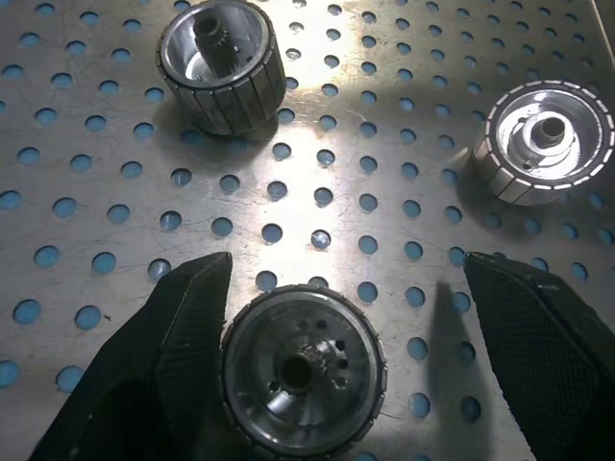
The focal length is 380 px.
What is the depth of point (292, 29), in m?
0.14
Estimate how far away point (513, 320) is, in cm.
7.9
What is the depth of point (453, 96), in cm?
14.2
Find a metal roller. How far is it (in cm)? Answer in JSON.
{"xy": [548, 139], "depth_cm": 11.1}
